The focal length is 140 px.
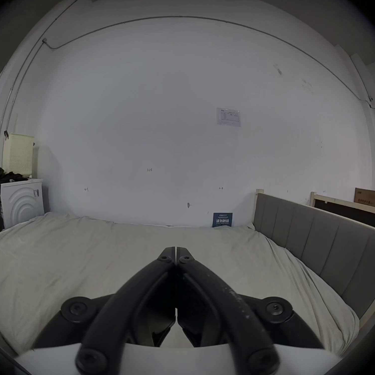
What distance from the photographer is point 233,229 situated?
109.2 centimetres

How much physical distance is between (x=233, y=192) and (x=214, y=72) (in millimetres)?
1178

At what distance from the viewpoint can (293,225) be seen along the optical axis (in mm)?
635

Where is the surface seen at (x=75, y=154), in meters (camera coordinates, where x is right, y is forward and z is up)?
(-1.095, 1.097, 0.332)

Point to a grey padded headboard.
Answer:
(324, 243)

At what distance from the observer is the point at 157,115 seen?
3.650 feet

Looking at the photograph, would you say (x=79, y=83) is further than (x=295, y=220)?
Yes

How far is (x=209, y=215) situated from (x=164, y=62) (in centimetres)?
156.6

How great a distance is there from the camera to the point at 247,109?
1.144m

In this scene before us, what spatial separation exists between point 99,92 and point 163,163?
1.039 metres

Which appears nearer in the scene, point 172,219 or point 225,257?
point 225,257

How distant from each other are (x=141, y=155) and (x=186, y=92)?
69.8 centimetres

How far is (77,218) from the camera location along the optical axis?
39.60 inches

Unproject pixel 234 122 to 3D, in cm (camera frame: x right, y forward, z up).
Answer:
(42.5, 115.1, 57.2)

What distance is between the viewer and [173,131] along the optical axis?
44.62 inches

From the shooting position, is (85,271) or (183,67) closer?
(85,271)

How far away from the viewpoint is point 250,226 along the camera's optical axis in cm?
111.6

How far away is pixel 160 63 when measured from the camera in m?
1.050
